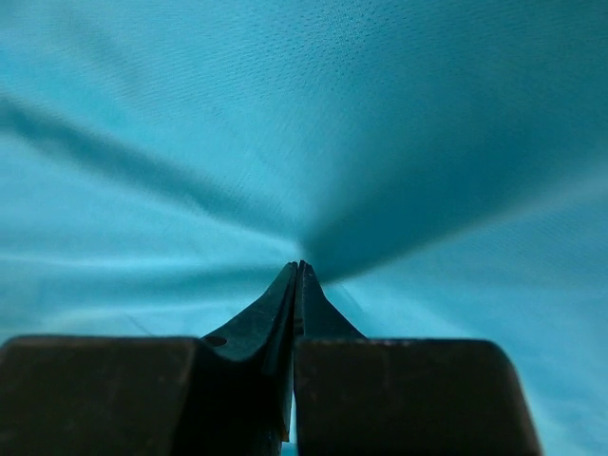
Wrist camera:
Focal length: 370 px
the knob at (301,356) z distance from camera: not in view
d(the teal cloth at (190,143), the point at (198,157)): 6 mm
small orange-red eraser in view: no
